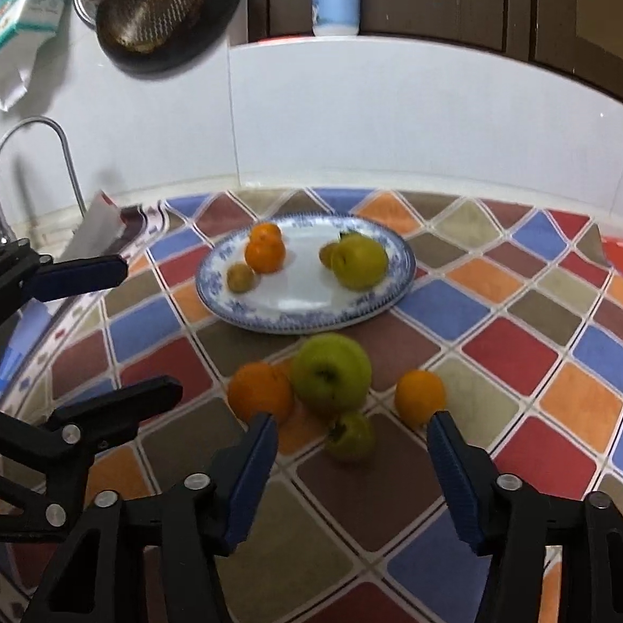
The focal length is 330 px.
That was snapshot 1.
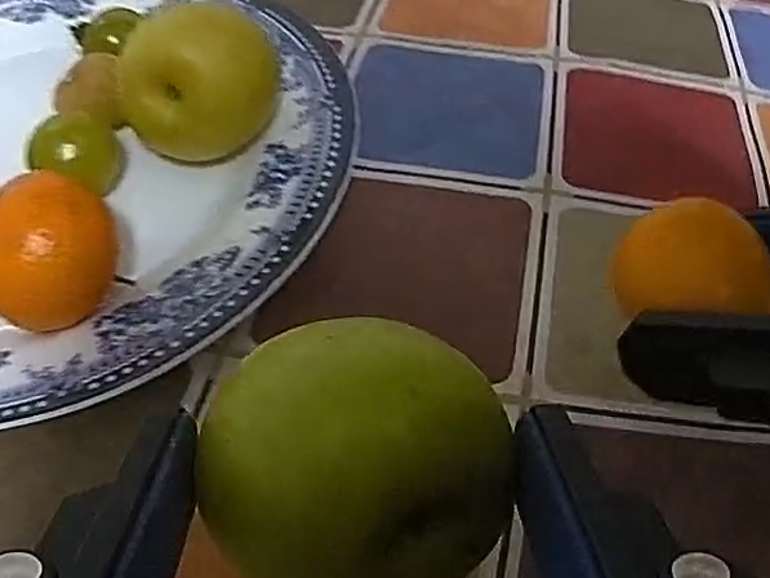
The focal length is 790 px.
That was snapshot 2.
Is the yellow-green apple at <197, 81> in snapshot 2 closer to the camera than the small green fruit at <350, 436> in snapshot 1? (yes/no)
No.

